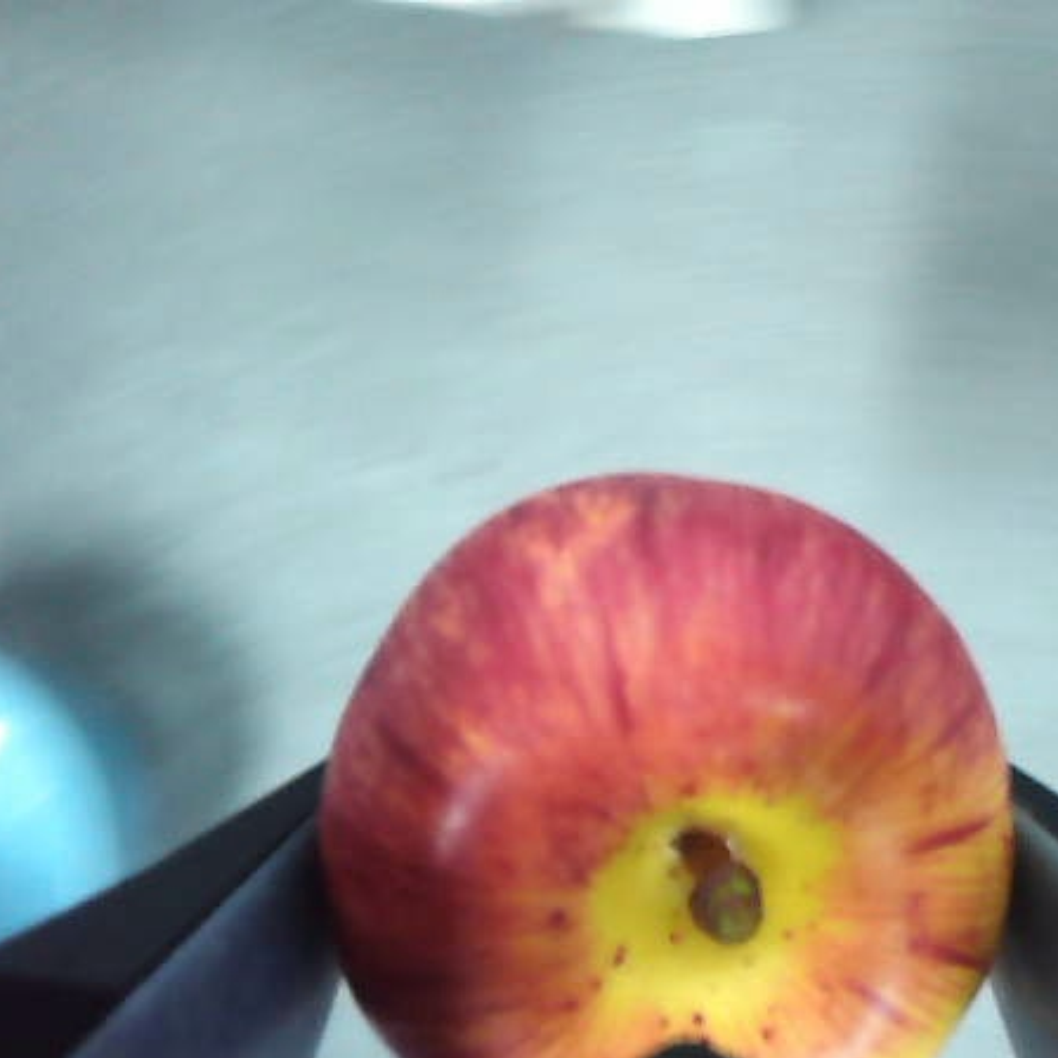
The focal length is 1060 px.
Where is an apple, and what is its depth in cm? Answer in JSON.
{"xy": [667, 785], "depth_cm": 8.7}
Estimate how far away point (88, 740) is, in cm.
34.3
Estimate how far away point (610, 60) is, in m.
0.313
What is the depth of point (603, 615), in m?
0.088
